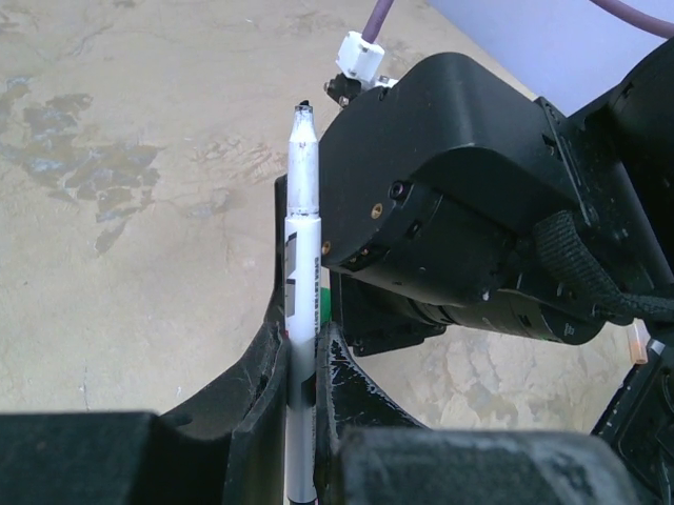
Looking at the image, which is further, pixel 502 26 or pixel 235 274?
pixel 502 26

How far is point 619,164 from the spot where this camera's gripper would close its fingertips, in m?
0.116

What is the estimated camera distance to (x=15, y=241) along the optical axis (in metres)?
0.332

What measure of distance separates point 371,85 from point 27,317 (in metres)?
0.277

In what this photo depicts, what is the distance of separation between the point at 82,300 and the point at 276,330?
0.260 meters

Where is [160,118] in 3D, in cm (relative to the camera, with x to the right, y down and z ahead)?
(-16.8, -12.8, 42.8)

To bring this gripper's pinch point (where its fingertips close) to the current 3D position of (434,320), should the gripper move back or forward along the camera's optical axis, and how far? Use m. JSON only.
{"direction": "forward", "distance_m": 0.050}

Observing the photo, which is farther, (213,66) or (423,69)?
(213,66)

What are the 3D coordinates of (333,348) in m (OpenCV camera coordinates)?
(-0.001, 0.024, 0.115)

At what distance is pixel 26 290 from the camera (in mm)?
317

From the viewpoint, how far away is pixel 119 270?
0.343 metres

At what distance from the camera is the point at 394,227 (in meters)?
0.121

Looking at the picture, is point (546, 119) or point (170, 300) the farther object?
point (170, 300)

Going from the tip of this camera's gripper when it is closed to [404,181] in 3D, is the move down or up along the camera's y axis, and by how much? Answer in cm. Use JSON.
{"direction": "up", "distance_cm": 4.4}

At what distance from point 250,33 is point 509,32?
0.367m

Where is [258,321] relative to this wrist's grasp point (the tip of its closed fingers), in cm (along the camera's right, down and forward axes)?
(-5.2, 2.8, 20.6)

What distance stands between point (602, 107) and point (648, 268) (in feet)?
0.185

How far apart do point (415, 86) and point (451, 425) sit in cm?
30.2

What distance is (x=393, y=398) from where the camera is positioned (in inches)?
13.93

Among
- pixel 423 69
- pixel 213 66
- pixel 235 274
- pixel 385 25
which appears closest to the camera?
pixel 423 69

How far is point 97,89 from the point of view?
0.424 metres

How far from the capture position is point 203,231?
38.0 cm

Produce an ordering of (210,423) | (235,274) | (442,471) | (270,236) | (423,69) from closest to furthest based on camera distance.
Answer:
1. (442,471)
2. (210,423)
3. (423,69)
4. (235,274)
5. (270,236)

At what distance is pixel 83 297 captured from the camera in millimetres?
326

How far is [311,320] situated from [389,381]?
0.257m

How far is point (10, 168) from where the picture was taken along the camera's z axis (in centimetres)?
35.9

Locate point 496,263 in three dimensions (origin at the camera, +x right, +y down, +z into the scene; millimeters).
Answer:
(49, 3, 139)
